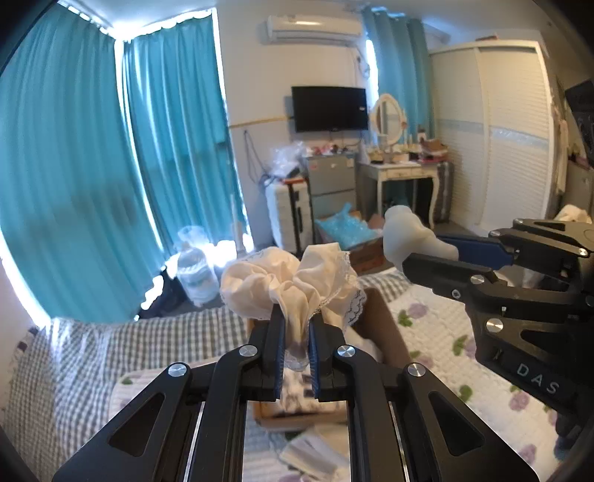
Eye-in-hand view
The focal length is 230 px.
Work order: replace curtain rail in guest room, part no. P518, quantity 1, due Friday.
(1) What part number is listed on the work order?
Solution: P518
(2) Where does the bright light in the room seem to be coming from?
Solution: Bright daylight is coming in around the edges of the curtains.
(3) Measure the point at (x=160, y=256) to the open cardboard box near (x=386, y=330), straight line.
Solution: 2.09 metres.
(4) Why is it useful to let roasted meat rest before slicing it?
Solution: Resting helps the meat hold on to its juices, so less runs out when it is cut.
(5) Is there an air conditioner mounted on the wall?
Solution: Yes, a white air conditioner is mounted high on the wall.
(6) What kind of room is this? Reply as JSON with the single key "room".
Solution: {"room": "bedroom"}
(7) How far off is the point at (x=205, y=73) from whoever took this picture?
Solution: 1.43 metres.
